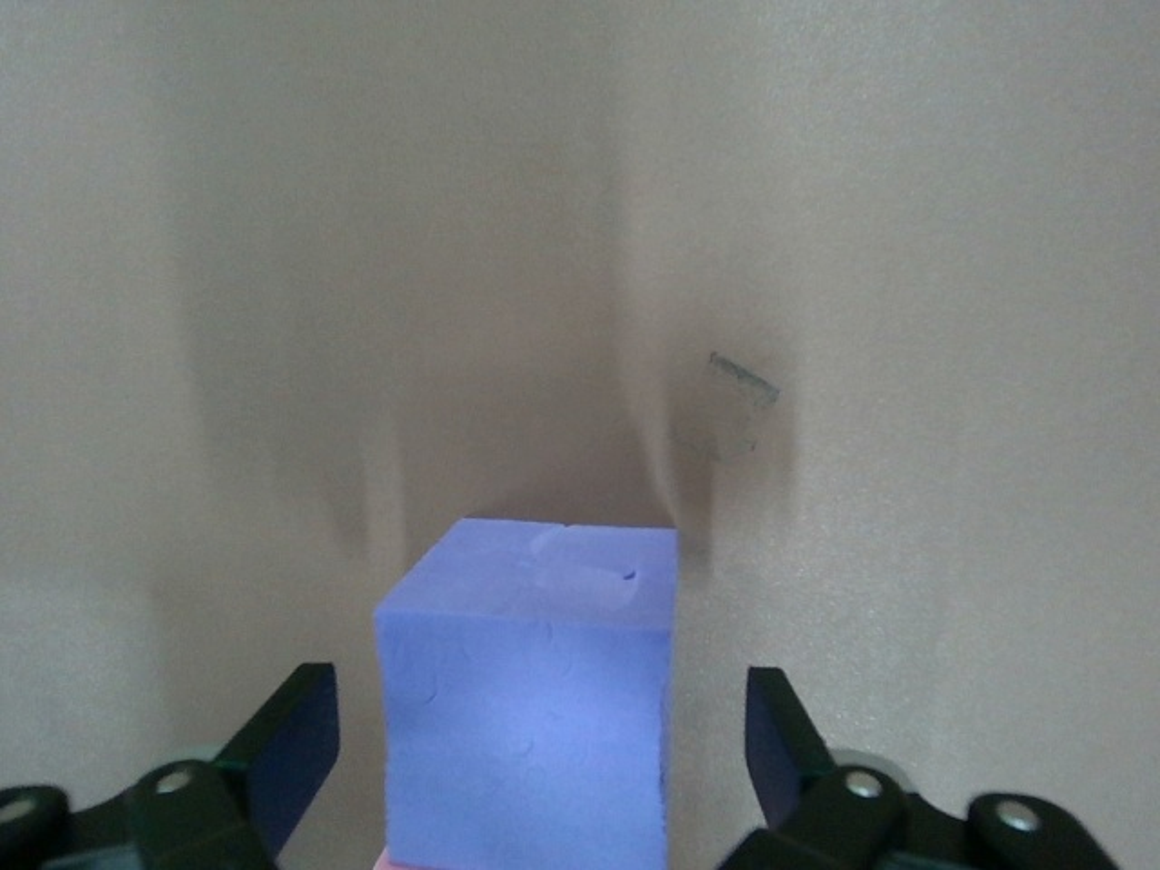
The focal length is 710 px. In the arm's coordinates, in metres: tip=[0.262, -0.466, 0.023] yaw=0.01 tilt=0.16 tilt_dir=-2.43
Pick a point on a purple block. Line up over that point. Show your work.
Purple block: pixel (528, 691)
Spot straight below the gripper: (541, 708)
Gap right in the image: about 0.002 m
Gap up in the image: about 0.020 m
Image right, in the arm's axes = (cos(yaw), sin(yaw)) = (cos(0.01), sin(0.01)) = (1.000, 0.010)
Image up, in the arm's axes = (-sin(yaw), cos(yaw)) = (-0.010, 1.000)
Move = gap right * image right + gap up * image up = 0.002 * (1.000, 0.010) + 0.020 * (-0.010, 1.000) = (0.002, 0.020) m
Goal = tip + move = (0.262, -0.466) + (0.002, 0.020) = (0.264, -0.446) m
Length of the move = sqrt(0.002^2 + 0.020^2) = 0.02010 m
Lined up before the move (within 0.02 m)? 0.02010 >= 0.02, so no
